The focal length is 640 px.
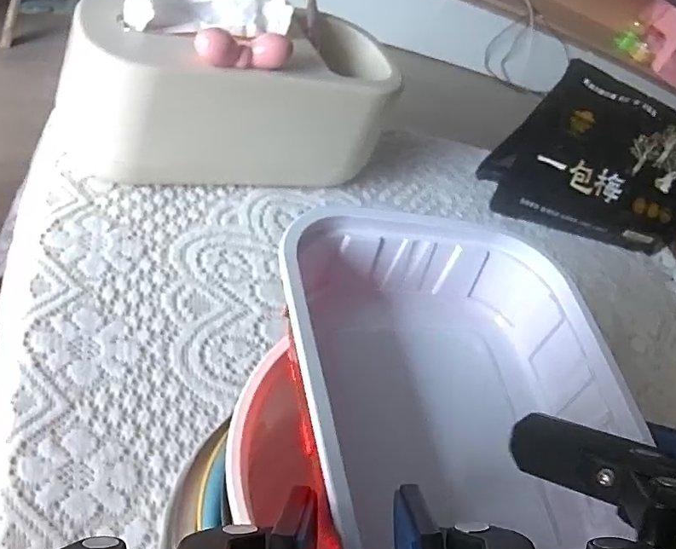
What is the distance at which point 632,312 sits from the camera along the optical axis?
0.564 m

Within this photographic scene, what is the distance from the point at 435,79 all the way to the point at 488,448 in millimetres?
1731

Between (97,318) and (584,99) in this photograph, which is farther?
(584,99)

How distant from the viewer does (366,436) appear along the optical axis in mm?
192

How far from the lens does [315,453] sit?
14.6 centimetres

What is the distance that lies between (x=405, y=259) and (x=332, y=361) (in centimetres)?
5.1

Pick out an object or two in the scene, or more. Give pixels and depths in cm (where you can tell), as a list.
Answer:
- black snack bag (595,168): 57.4 cm
- red bowl (271,458)
- white rectangular tray (463,364): 23.4 cm
- cream tissue box (224,117): 40.6 cm

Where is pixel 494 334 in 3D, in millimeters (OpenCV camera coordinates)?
(63, 23, 250)

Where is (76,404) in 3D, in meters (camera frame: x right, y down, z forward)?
(-0.136, 0.065, 0.307)

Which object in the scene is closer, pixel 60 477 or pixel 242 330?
pixel 60 477

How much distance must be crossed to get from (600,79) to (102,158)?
410 millimetres

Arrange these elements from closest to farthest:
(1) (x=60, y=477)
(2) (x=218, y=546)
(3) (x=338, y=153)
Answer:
(2) (x=218, y=546), (1) (x=60, y=477), (3) (x=338, y=153)

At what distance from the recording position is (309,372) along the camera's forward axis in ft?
0.517

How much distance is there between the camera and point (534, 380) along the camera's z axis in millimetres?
236

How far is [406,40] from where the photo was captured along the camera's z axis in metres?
1.809

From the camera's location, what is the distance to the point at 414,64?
1.825 meters

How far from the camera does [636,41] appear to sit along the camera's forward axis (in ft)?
6.712
